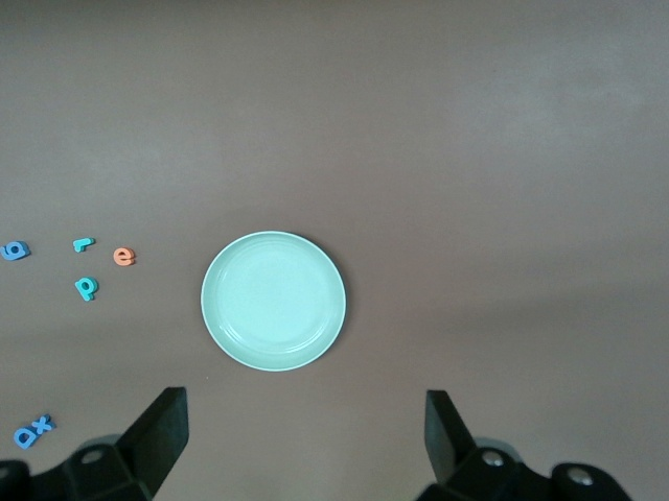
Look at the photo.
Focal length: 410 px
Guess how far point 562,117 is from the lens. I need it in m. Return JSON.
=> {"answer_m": 0.534}
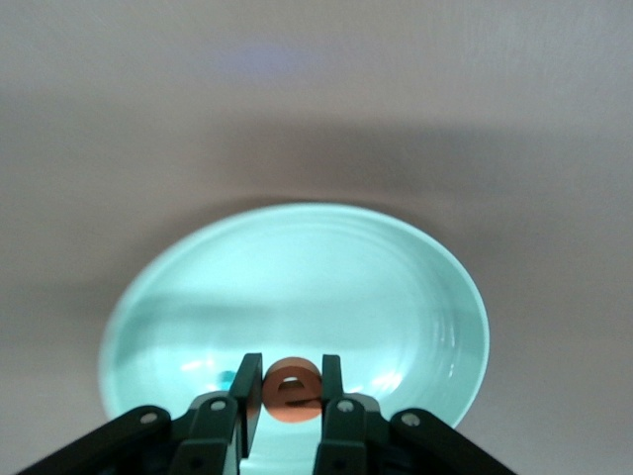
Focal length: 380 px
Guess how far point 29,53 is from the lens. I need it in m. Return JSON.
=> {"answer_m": 0.148}
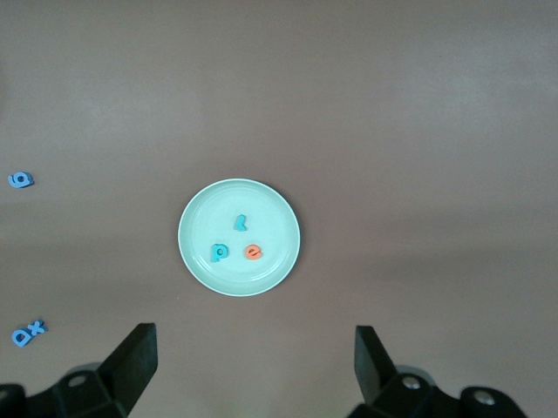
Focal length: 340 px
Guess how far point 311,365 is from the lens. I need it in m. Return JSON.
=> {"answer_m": 0.616}
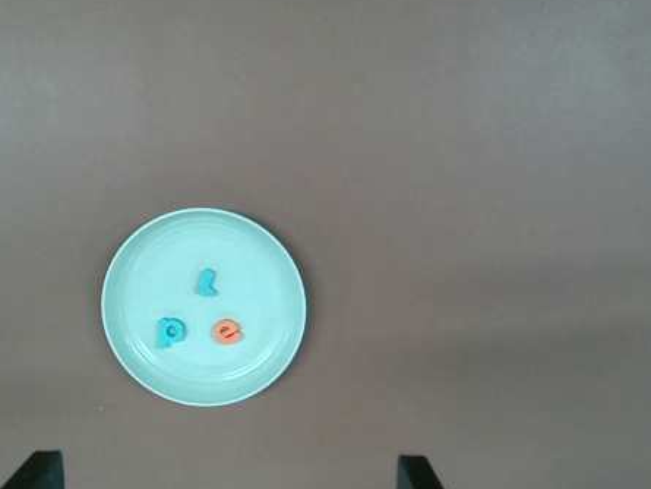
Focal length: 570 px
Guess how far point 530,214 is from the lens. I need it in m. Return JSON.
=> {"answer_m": 0.575}
